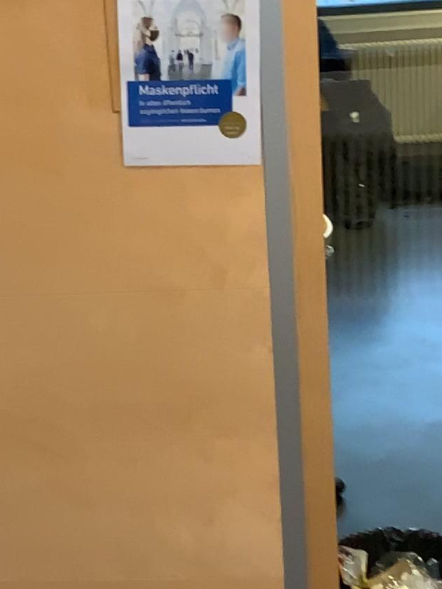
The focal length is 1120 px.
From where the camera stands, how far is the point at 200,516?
6.14 ft

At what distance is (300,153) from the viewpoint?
1.69m

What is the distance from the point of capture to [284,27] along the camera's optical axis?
1614 mm

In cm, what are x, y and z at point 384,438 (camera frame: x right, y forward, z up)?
(52, 366, -45)

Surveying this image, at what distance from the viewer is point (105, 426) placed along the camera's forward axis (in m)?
1.83

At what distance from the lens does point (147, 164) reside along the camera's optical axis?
1.69 m

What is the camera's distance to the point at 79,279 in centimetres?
175

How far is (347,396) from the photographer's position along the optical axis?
4000mm

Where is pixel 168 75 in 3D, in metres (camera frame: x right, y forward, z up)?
(-0.08, 1.64, 0.33)

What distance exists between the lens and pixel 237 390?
1799mm

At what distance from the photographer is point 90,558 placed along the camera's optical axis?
1.91 meters
